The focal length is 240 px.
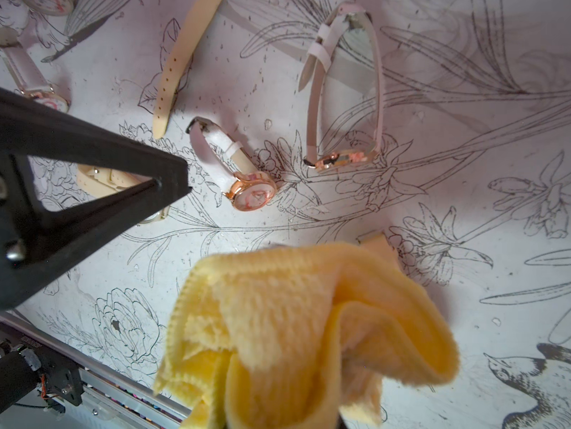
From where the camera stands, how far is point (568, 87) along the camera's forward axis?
0.106 m

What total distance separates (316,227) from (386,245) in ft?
0.155

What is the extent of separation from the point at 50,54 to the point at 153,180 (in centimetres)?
20.7

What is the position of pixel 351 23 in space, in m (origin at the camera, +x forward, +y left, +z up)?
(0.126, -0.035, 0.094)

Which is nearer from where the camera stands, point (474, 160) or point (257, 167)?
point (474, 160)

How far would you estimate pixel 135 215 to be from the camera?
0.351ft

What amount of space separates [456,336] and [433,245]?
0.057m

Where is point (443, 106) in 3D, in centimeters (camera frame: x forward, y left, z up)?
(12.3, -8.0, 5.1)

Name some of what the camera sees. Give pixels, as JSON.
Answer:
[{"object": "fluffy yellow cloth", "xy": [299, 316]}]

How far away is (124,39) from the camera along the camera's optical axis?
177mm

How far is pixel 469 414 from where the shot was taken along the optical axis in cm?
16.1

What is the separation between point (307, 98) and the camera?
0.471 ft

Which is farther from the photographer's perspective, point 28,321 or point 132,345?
point 28,321

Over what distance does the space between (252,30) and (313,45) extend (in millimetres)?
48

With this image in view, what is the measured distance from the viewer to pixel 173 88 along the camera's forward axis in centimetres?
16.3

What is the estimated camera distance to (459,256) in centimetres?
13.8

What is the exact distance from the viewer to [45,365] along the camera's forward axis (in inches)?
13.93

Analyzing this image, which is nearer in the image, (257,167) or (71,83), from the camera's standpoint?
(257,167)
